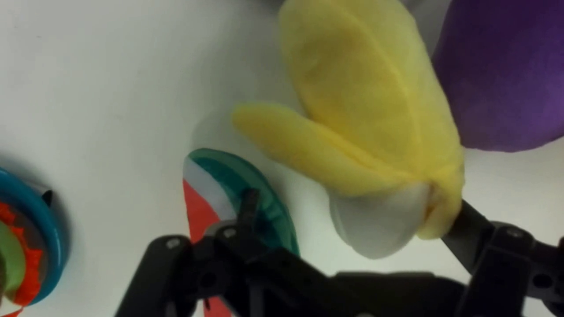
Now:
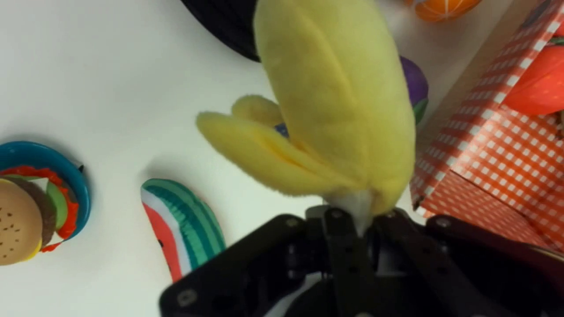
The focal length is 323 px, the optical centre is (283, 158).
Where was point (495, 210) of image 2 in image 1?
out of view
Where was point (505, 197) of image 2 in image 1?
out of view
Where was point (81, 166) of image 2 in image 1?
[47, 192]
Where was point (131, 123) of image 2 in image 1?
[115, 122]
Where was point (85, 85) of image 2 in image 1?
[43, 68]
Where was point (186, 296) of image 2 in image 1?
on the gripper
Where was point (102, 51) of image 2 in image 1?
[62, 12]
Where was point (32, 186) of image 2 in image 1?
out of view
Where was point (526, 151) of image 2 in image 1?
out of view
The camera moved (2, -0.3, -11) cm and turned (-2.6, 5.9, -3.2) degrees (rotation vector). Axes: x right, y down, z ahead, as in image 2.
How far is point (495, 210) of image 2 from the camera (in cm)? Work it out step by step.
Same point in image 1: out of view, so can't triangulate
Estimated depth ≈ 26.8 cm
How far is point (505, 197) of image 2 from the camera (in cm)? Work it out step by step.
Same point in image 1: out of view, so can't triangulate
Estimated depth ≈ 30.0 cm
